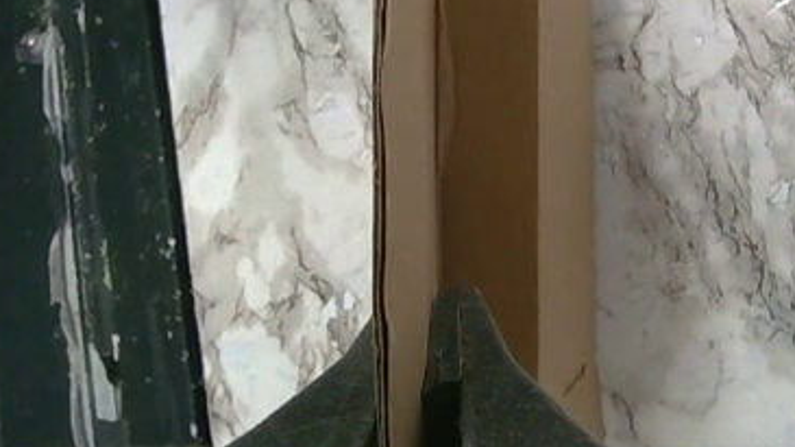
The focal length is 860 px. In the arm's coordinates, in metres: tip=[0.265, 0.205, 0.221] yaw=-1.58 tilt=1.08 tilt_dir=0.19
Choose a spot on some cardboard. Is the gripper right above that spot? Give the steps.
Cardboard: at (508, 29)
Going straight down, the gripper lands at: (628, 318)
Offset right in the picture ≈ 0.006 m (measured parallel to the ground, though from here the point appears left of the landing spot)
Offset up in the picture ≈ 0.057 m
Picture right, in the arm's axes = (cos(yaw), sin(yaw)) = (cos(-1.58), sin(-1.58)) = (-0.009, -1.000)
Picture up, in the arm's axes = (-sin(yaw), cos(yaw)) = (1.000, -0.009)
Move = offset right × picture right + offset up × picture up = 0.006 × (-0.009, -1.000) + 0.057 × (1.000, -0.009) = (0.057, -0.007) m
New position = tip + move = (0.265, 0.205) + (0.057, -0.007) = (0.322, 0.198) m
Distance to move = √(0.057² + (-0.007)²) = 0.057 m
Lined up (within 0.02 m)? 0.057 ≥ 0.02, so no
